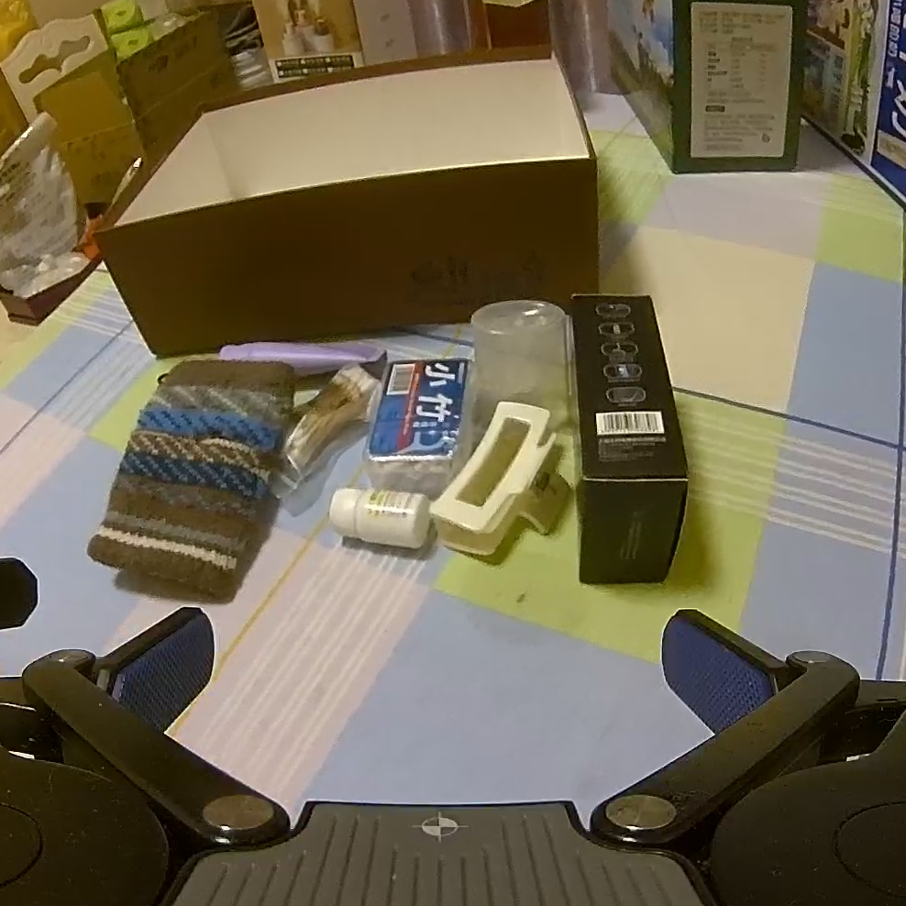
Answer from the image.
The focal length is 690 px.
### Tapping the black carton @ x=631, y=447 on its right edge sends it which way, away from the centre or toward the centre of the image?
toward the centre

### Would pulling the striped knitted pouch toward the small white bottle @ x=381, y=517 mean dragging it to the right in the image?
yes

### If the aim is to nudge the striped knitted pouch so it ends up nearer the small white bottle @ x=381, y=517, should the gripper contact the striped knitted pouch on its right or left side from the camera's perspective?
left

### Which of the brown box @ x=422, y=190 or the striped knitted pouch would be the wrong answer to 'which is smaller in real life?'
the brown box

